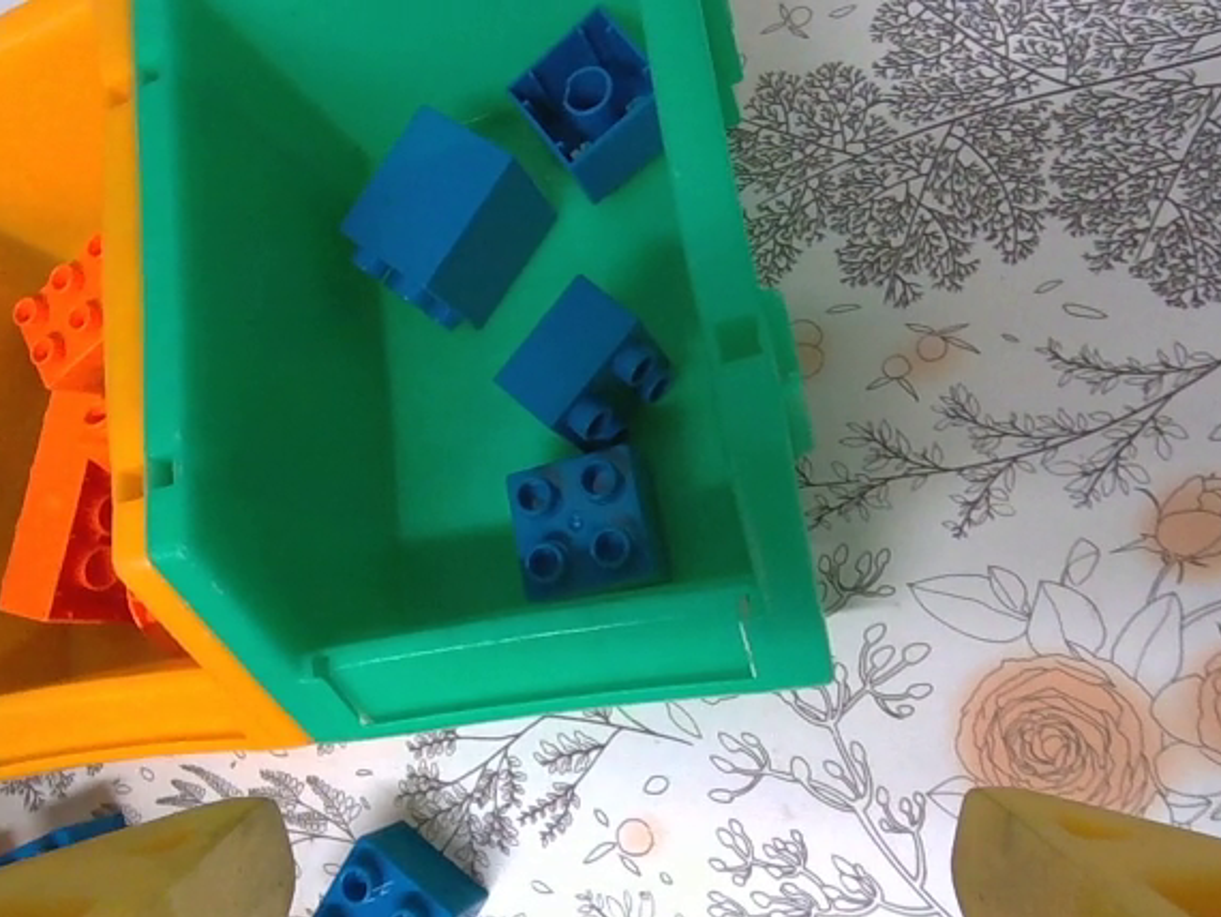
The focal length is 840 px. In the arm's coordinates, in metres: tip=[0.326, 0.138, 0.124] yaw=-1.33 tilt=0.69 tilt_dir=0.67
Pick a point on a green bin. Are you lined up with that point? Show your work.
Green bin: pixel (562, 686)
Going straight down, the gripper lands at: (770, 743)
Error right in the image: about -0.038 m
Error up in the image: about 0.014 m
Image right, in the arm's axes = (cos(yaw), sin(yaw)) = (cos(-1.33), sin(-1.33)) = (0.238, -0.971)
Image up, in the arm's axes = (-sin(yaw), cos(yaw)) = (0.971, 0.238)
Move = error right * image right + error up * image up = -0.038 * (0.238, -0.971) + 0.014 * (0.971, 0.238) = (0.005, 0.040) m
New position = tip + move = (0.326, 0.138) + (0.005, 0.040) = (0.331, 0.178) m
Length of the move = sqrt(0.005^2 + 0.040^2) = 0.040 m
Lined up (within 0.02 m)? 0.040 >= 0.02, so no
